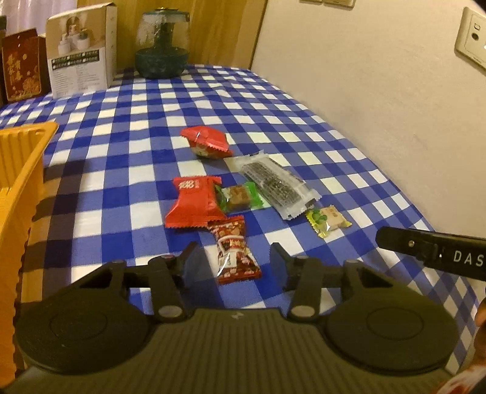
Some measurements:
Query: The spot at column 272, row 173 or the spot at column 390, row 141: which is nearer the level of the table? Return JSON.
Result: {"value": "spot at column 272, row 173"}
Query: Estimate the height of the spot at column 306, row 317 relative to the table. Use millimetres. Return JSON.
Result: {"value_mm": 94}
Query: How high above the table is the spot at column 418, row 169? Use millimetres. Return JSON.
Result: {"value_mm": 49}
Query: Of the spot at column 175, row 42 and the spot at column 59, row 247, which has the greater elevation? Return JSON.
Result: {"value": "spot at column 175, row 42"}
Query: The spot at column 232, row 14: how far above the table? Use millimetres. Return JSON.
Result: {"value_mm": 170}
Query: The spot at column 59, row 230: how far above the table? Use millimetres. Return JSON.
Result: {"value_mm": 0}
